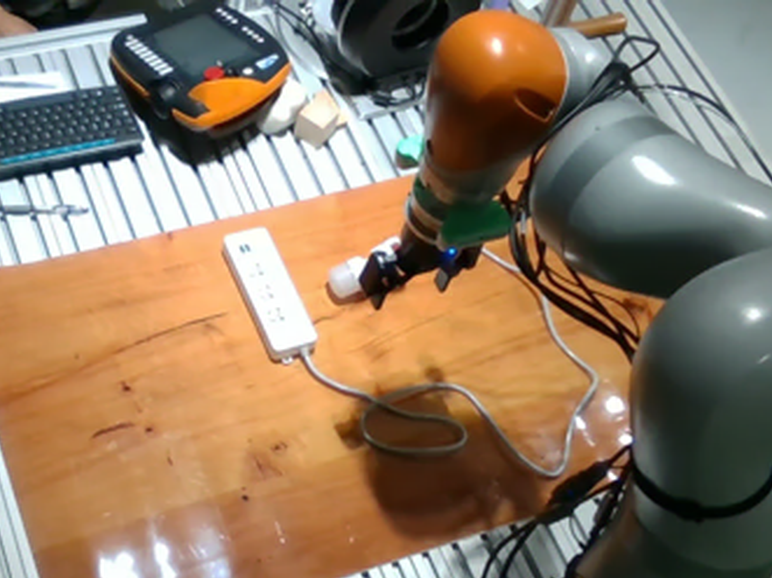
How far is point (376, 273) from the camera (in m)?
1.24
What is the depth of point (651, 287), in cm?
85.6
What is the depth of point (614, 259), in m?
0.85
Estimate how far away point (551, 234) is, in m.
0.90
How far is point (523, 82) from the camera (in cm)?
94.9
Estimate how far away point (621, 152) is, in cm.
83.6
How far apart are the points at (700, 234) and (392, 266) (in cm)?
49.6
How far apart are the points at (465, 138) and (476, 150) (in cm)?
1.9
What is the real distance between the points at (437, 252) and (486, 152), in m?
0.20
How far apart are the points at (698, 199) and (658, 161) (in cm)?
4.3
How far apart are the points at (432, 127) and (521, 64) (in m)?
0.12
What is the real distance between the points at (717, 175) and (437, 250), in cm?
41.1
